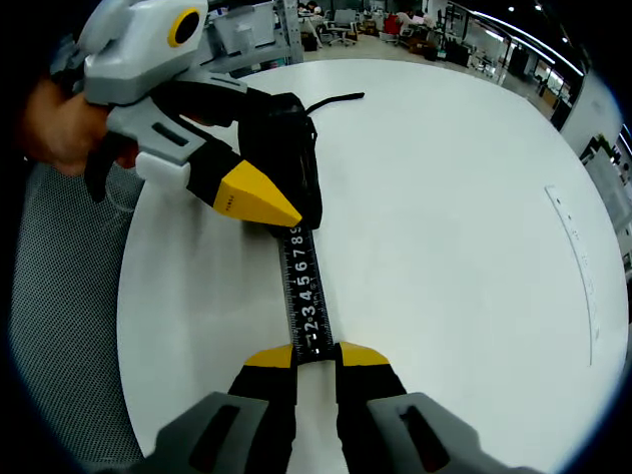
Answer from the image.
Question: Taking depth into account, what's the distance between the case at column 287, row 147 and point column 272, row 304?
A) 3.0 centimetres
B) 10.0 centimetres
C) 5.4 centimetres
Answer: B) 10.0 centimetres

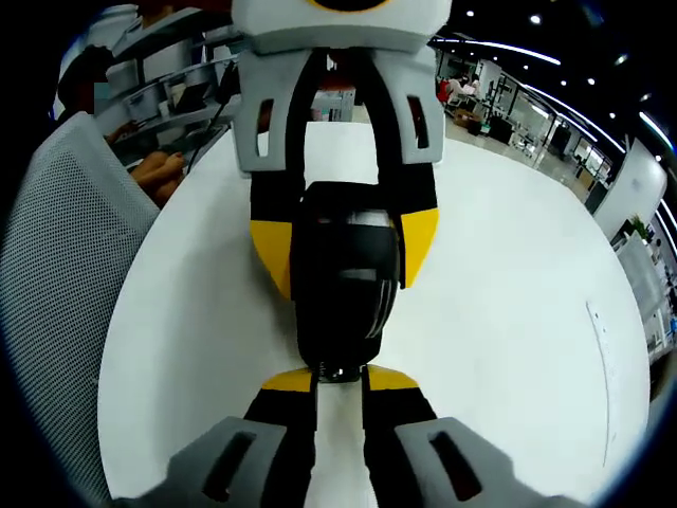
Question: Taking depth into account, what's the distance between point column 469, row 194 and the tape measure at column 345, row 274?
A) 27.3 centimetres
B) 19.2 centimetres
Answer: A) 27.3 centimetres

